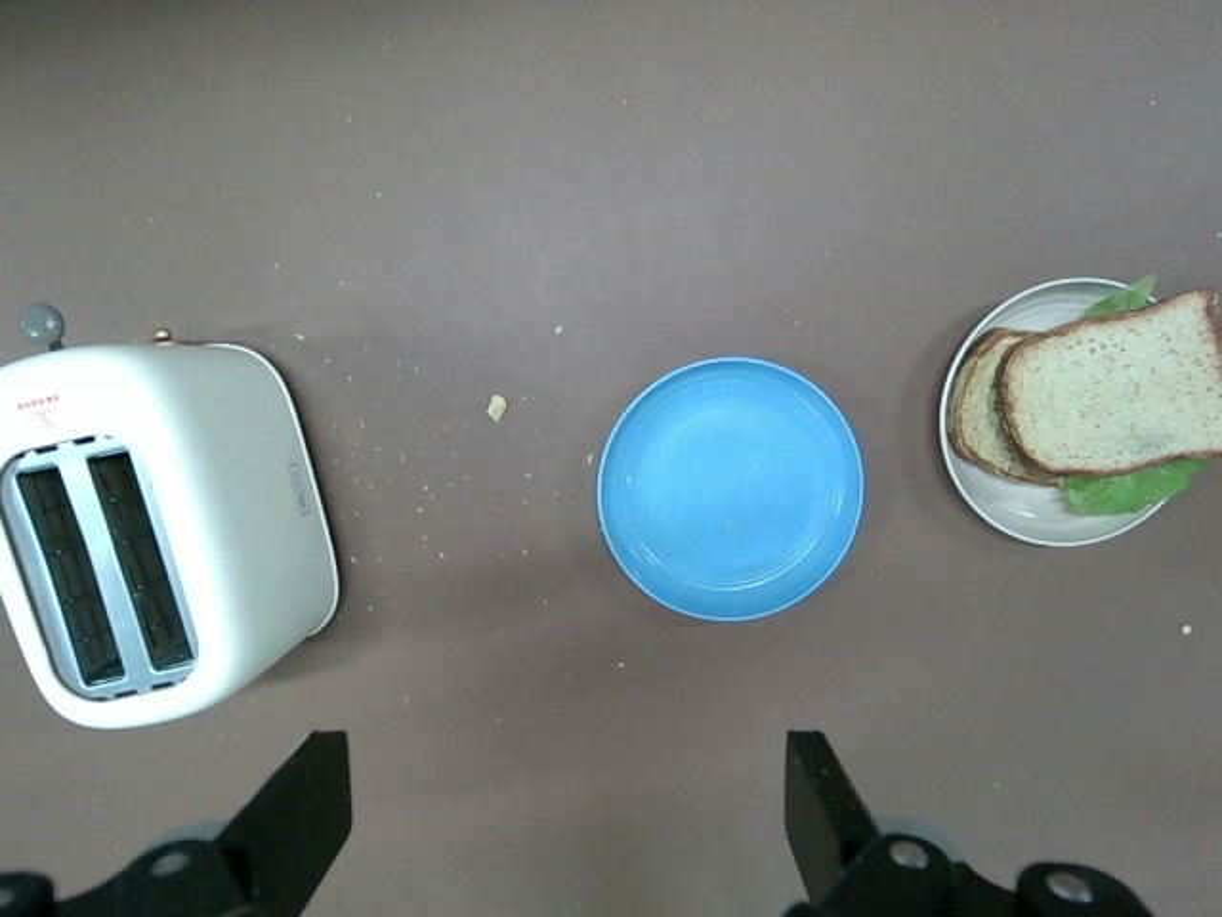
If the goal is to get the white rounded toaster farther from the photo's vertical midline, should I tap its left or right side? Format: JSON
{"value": "right"}
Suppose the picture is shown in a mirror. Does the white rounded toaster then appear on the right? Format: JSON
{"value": "yes"}
